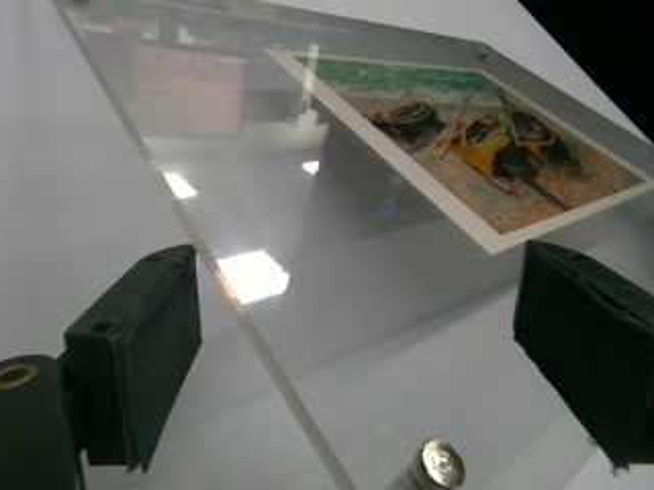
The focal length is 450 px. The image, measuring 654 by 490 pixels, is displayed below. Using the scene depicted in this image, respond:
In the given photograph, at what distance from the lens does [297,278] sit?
161 millimetres

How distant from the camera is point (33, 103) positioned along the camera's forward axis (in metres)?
0.149

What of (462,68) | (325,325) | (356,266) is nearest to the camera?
(325,325)

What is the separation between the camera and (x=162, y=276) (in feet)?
0.255

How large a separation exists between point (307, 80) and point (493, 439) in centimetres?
15.8

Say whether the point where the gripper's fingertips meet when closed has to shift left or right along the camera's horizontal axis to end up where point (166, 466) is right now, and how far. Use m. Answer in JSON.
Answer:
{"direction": "left", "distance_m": 0.046}

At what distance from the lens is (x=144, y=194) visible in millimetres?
150

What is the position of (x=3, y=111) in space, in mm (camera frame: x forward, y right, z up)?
(142, -108, 45)

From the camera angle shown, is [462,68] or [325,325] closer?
[325,325]

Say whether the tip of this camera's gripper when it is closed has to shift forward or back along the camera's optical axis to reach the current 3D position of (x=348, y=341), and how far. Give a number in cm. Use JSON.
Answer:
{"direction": "forward", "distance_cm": 4.1}

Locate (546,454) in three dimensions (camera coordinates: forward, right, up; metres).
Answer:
(0.172, 0.084, -0.081)

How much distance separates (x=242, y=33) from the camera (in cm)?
22.4

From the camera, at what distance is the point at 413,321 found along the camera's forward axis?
0.581 feet

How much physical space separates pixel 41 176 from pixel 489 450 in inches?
7.03

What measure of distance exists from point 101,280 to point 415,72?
0.628 ft

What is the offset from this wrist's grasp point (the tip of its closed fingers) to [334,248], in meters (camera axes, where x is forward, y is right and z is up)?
(0.064, -0.003, 0.006)

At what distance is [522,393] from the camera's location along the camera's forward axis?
7.24 inches

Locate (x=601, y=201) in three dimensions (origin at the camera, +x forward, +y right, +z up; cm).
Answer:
(19.7, 12.0, 1.9)

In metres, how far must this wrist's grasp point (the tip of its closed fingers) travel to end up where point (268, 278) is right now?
0.046

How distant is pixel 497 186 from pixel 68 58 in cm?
17.1

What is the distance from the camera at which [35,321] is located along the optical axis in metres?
0.114

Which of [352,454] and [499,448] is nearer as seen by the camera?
[352,454]

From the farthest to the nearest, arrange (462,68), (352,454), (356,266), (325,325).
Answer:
(462,68), (356,266), (325,325), (352,454)

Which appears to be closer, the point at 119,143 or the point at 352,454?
the point at 352,454

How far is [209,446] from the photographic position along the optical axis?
118 mm

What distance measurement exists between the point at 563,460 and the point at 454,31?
0.339 meters

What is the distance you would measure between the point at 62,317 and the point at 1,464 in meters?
0.081
